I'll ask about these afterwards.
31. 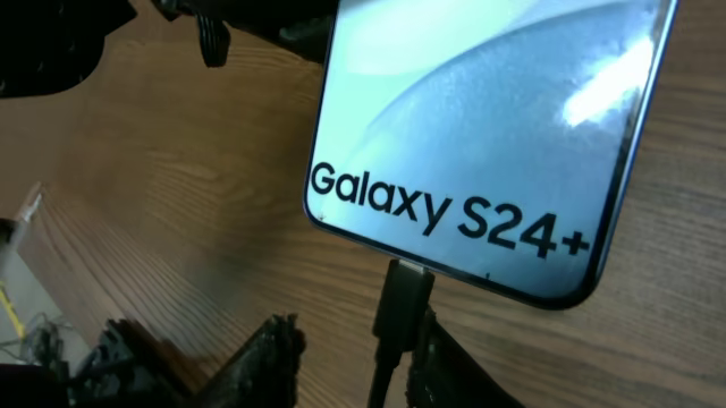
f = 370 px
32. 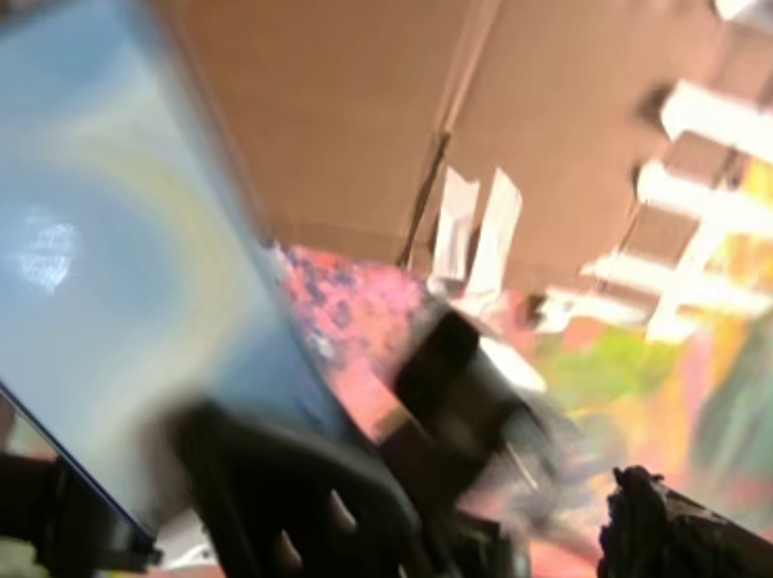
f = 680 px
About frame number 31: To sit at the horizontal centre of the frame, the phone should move left.
